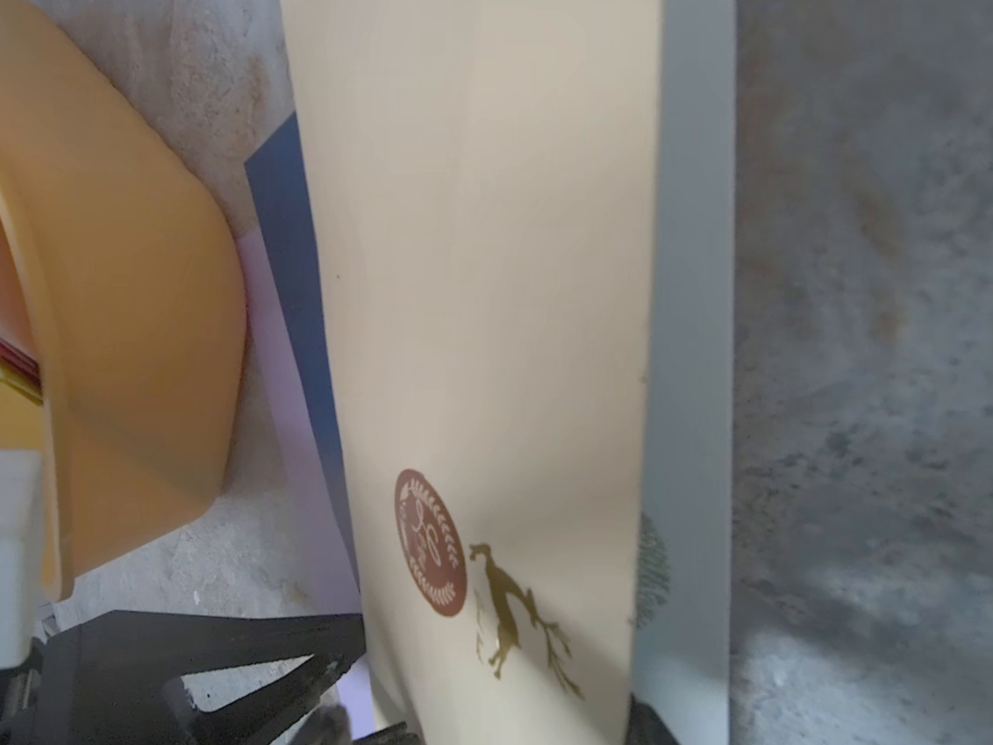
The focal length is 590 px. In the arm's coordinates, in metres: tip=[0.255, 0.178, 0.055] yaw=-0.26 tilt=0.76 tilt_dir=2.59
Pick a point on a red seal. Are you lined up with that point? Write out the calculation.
Red seal: pixel (432, 542)
Spot straight below the gripper: (563, 653)
Error right in the picture: about -0.045 m
Error up in the picture: about 0.002 m
Picture right, in the arm's axes = (cos(yaw), sin(yaw)) = (cos(-0.26), sin(-0.26)) = (0.966, -0.257)
Picture up, in the arm's axes = (-sin(yaw), cos(yaw)) = (0.257, 0.966)
Move = error right * picture right + error up * picture up = -0.045 * (0.966, -0.257) + 0.002 * (0.257, 0.966) = (-0.043, 0.013) m
New position = tip + move = (0.255, 0.178) + (-0.043, 0.013) = (0.212, 0.191) m
Length of the move = sqrt((-0.043)^2 + 0.013^2) = 0.045 m
Lined up (within 0.02 m)? 0.045 >= 0.02, so no
